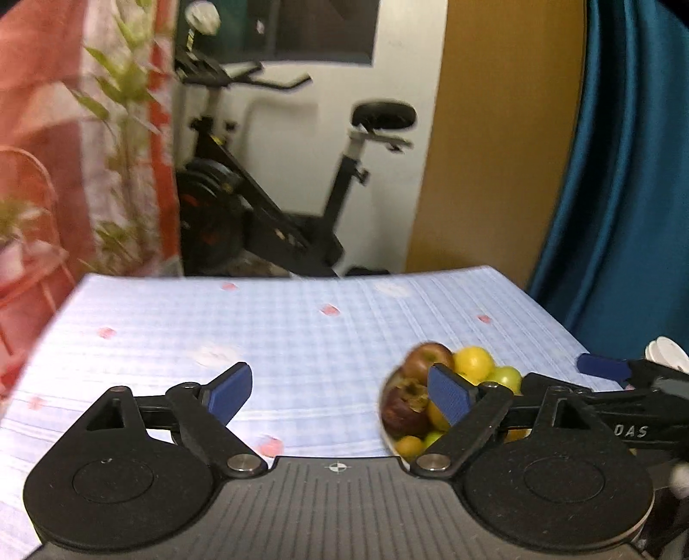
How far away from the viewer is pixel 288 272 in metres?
1.296

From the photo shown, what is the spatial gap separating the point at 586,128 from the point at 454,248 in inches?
16.93

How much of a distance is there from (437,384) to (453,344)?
1.111 feet

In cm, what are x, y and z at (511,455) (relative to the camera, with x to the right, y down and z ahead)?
(3.6, 3.4, 5.5)

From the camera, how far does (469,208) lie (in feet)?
2.132

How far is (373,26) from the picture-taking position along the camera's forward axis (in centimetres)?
98.5

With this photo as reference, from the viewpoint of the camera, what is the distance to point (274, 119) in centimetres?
121.3

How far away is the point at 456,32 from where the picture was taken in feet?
1.516

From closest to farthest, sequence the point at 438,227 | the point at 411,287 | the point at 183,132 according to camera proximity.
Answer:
the point at 411,287, the point at 438,227, the point at 183,132

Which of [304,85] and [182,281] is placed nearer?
[182,281]

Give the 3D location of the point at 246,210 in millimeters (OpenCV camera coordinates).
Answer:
(-354, -312, 1166)

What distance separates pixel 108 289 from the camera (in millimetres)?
472

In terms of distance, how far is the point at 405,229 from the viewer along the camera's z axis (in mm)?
1331

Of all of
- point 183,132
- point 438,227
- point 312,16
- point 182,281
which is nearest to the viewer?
point 182,281

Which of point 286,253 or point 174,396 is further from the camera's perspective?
point 286,253

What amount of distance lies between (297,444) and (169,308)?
0.981 ft

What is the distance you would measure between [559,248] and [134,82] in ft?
4.131

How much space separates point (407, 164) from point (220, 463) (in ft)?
4.276

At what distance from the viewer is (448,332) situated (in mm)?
473

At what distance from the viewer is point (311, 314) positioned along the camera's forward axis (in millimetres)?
480

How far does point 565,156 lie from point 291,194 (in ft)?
3.618

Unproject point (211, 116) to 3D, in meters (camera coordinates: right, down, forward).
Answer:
(-0.474, -0.649, 0.996)

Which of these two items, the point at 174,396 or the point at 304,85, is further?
the point at 304,85
